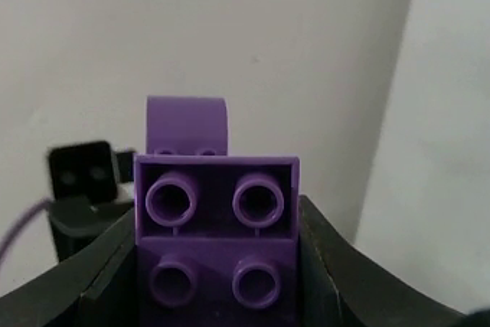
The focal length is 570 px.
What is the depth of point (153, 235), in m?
0.114
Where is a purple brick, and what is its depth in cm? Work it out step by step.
Location: (188, 126)
Edge pixels: (147, 126), (226, 126)
Size in pixels = 226 - 147 = 79 px
True size: about 3.1 cm
Depth = focal length * true size / size in pixels = 570 * 3.1 / 79 = 22.4 cm
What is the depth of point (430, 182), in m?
0.551
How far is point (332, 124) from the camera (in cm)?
78.5
